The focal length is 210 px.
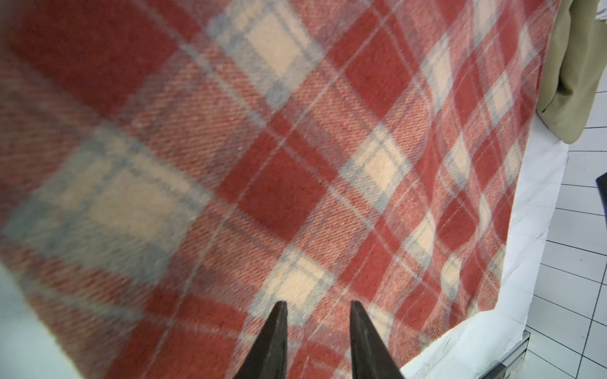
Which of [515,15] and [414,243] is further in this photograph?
[515,15]

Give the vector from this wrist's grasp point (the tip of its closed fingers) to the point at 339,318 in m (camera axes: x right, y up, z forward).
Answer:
(0.019, -0.037, 0.062)

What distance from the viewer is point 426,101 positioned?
16.0 cm

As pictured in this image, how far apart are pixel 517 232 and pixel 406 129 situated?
0.39m

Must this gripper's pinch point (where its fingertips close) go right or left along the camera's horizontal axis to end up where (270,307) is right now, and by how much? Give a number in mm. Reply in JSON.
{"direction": "left", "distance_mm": 26}

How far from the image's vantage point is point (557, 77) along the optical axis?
306mm

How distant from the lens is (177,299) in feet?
0.32

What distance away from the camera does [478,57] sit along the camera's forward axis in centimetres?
20.8

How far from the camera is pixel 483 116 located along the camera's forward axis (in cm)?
23.6

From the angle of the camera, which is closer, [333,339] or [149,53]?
[149,53]

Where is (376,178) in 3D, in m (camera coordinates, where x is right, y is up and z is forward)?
(0.043, 0.008, 0.149)

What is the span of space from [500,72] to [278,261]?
29.8 cm

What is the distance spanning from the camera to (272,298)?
12.7cm

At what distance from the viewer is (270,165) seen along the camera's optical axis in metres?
0.11

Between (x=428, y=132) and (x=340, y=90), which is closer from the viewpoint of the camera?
(x=340, y=90)

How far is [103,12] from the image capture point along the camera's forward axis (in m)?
0.07

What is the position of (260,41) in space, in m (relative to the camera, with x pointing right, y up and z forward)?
(-0.025, 0.065, 0.100)

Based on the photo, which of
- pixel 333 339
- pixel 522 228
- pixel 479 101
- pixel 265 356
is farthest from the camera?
pixel 522 228

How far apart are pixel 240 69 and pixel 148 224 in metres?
0.08

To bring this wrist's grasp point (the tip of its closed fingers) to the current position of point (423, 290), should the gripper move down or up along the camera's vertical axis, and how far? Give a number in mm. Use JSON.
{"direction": "down", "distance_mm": 41}

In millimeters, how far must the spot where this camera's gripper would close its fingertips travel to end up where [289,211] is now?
50

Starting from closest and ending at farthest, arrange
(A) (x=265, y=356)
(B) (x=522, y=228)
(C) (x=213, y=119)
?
(A) (x=265, y=356) < (C) (x=213, y=119) < (B) (x=522, y=228)

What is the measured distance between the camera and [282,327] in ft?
0.27

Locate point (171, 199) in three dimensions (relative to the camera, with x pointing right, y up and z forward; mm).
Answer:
(-64, -4, 95)

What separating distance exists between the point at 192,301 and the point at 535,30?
0.44 m

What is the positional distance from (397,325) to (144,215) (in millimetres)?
213
